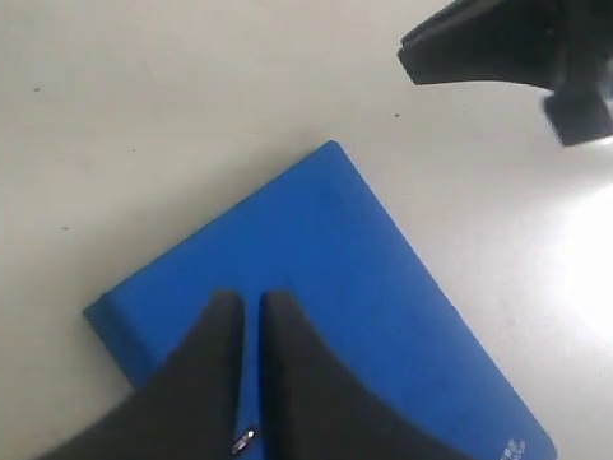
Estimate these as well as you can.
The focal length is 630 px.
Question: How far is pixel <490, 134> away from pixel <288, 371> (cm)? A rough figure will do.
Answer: Around 35cm.

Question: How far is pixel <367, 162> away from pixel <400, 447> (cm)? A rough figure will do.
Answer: Around 28cm.

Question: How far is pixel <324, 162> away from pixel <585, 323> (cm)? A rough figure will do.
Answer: Around 21cm.

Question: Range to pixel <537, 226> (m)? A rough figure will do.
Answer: Around 0.40m.

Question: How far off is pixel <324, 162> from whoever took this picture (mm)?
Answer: Around 286mm.

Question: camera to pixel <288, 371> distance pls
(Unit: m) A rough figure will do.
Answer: Around 0.09m.

